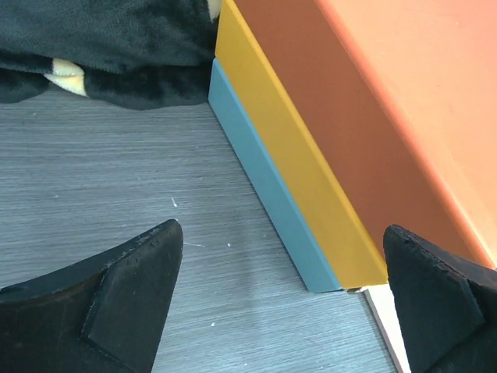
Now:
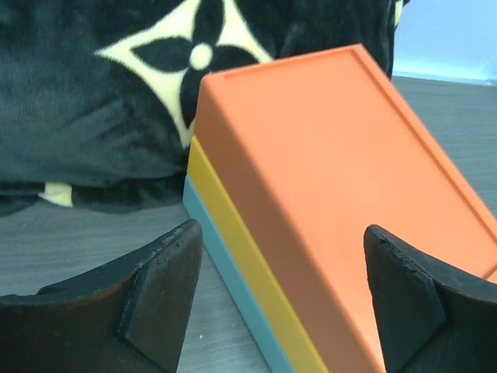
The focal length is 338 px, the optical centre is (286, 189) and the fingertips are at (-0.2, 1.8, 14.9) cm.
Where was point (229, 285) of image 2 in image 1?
[262, 195]
